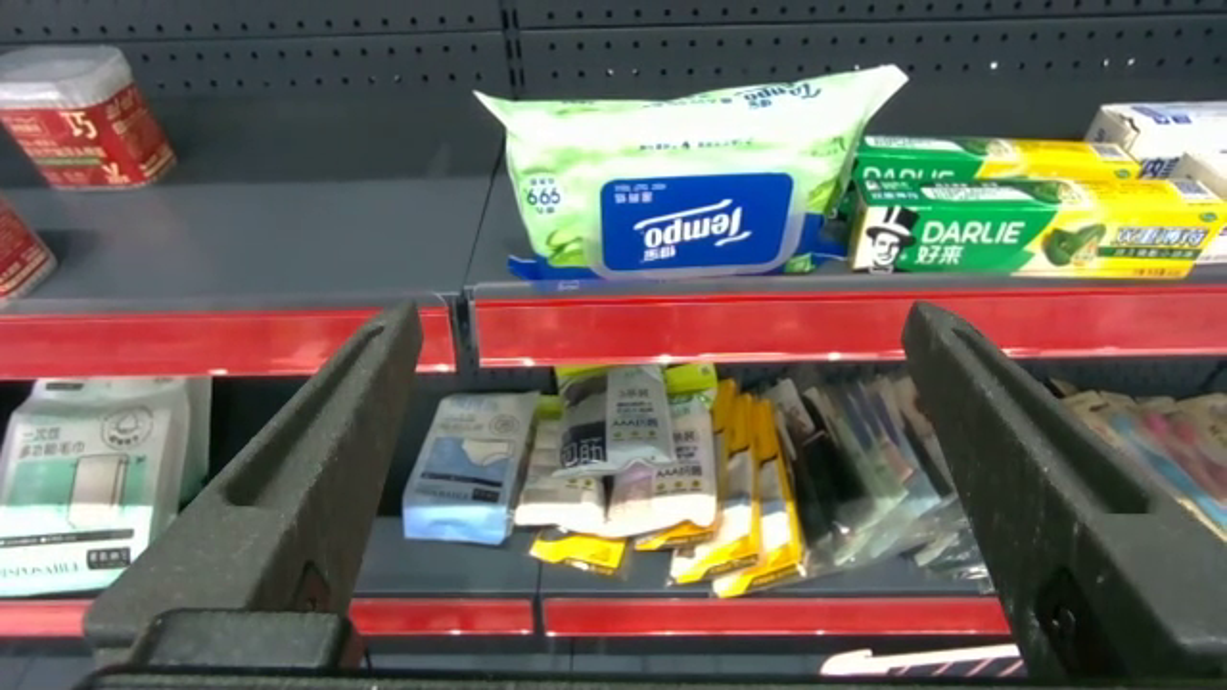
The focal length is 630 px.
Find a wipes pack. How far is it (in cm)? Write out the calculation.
Location: (671, 188)
Edge pixels: (692, 97), (705, 274)
Size in the image = √((705 − 692)² + (274 − 97)²) = 177 px
True size ≈ 9.0 cm
Depth = focal length × true size / size in the image = 630 × 9.0 / 177 = 32.0 cm
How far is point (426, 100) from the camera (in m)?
0.579
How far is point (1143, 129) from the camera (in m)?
0.383
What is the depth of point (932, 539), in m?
0.698
